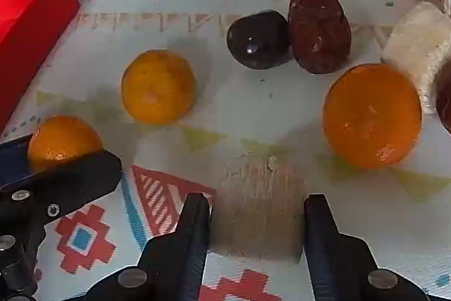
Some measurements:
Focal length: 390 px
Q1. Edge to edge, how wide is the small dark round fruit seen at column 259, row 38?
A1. 2.6 cm

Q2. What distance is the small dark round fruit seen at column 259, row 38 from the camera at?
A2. 15.8 cm

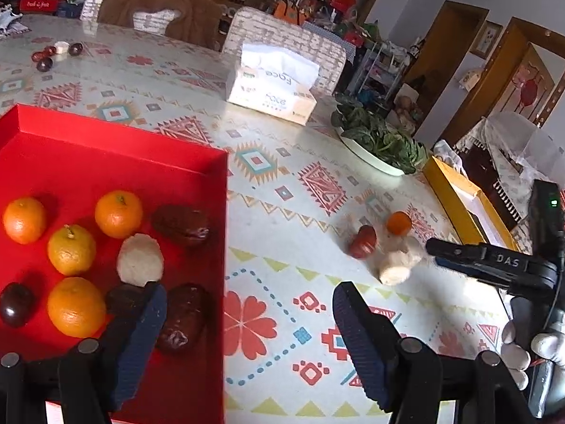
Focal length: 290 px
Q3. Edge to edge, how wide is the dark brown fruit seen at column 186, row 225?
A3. 2.7 cm

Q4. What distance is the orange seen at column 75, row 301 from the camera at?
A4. 13.0 cm

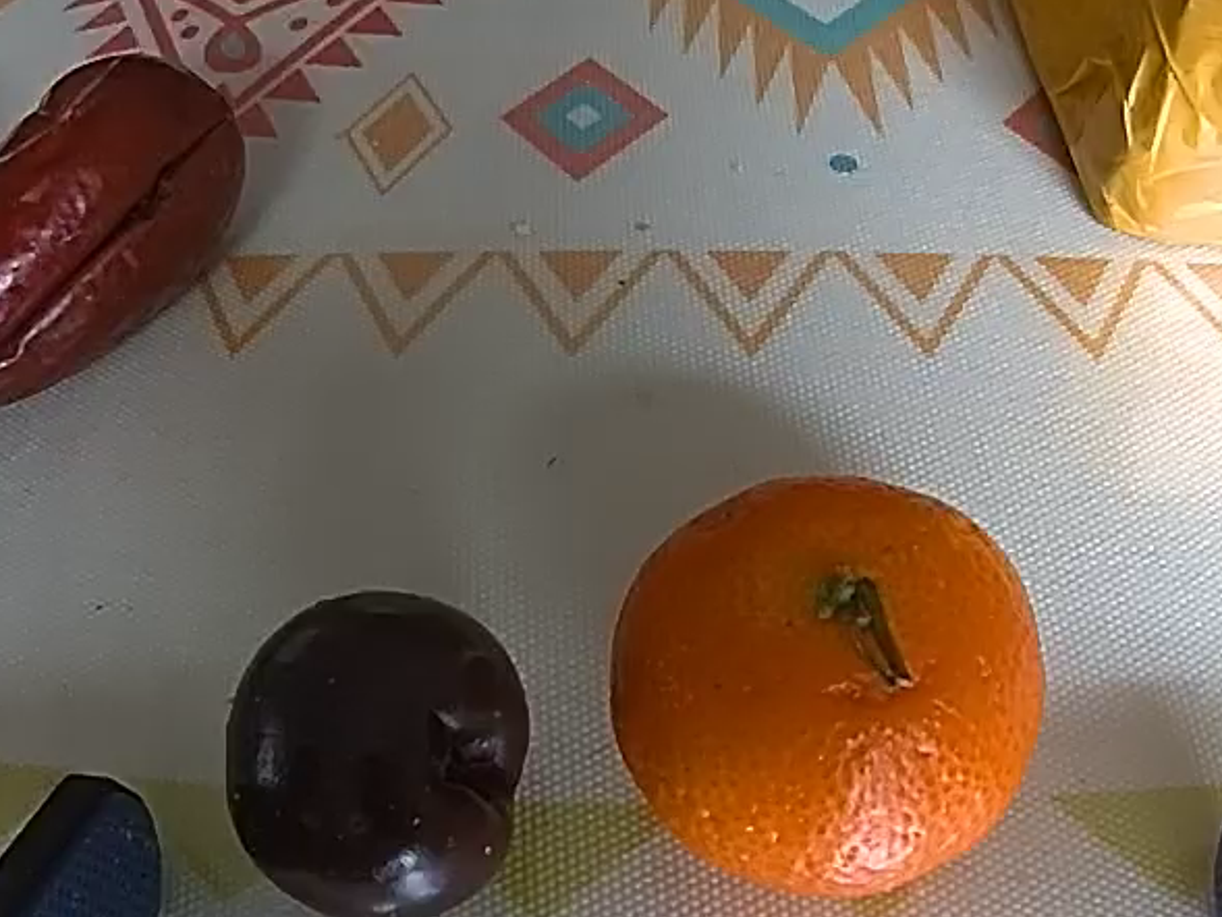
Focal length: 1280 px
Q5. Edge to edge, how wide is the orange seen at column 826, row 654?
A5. 3.5 cm

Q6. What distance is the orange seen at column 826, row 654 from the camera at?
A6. 9.3 cm

